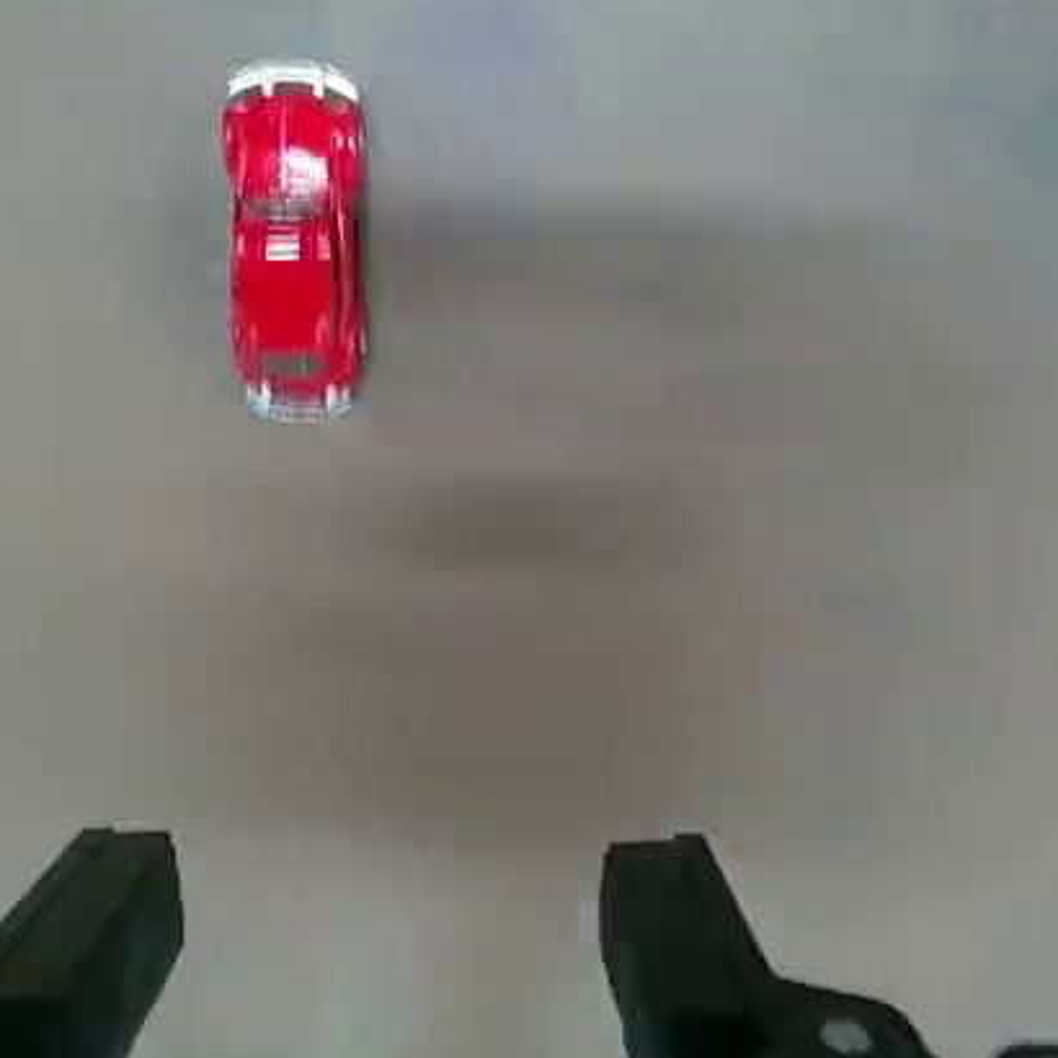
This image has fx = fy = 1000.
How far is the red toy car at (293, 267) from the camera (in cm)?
33.7
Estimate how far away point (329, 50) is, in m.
0.33
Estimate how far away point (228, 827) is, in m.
0.46
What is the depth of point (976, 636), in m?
0.40
